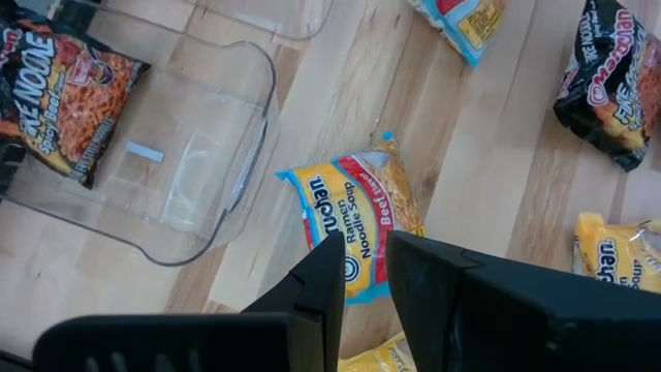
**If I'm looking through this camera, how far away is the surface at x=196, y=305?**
321 mm

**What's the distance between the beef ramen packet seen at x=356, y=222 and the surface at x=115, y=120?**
256 mm

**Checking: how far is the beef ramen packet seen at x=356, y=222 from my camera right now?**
289 mm

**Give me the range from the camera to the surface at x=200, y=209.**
334 mm

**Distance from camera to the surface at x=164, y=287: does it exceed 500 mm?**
Nope

